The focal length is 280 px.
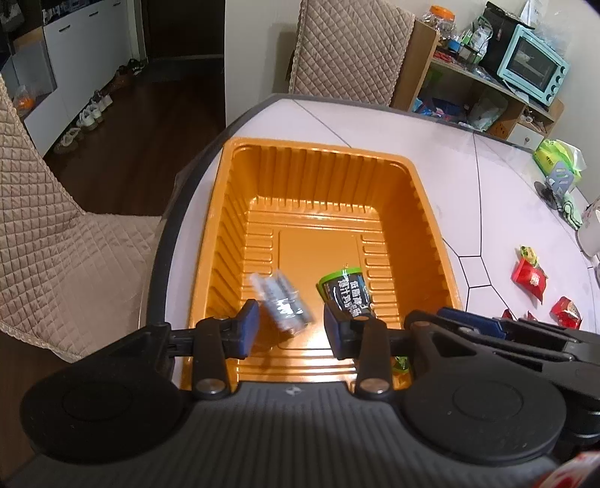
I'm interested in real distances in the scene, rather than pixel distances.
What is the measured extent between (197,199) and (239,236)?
0.291 ft

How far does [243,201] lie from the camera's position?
302mm

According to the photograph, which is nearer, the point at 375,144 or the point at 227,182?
the point at 227,182

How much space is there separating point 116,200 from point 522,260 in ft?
5.08

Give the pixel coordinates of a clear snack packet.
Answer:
[281, 302]

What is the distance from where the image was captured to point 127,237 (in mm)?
643

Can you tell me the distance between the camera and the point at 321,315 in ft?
0.83

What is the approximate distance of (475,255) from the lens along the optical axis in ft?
1.07

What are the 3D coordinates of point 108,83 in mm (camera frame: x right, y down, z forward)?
(-1640, -1361, 1802)

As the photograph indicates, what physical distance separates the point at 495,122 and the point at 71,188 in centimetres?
232.0

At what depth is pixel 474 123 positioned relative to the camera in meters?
1.11

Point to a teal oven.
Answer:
(532, 71)

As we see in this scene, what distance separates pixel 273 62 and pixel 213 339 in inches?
54.14

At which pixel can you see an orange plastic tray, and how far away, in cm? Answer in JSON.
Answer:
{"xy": [432, 225], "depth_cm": 25.2}

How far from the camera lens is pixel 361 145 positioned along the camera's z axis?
16.66 inches

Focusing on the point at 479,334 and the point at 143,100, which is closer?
the point at 479,334

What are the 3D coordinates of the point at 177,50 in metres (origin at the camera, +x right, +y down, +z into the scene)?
(-1.176, -1.902, 2.200)

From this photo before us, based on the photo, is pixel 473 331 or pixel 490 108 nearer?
pixel 473 331

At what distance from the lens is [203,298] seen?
0.606 feet

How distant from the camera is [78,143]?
1.44 m
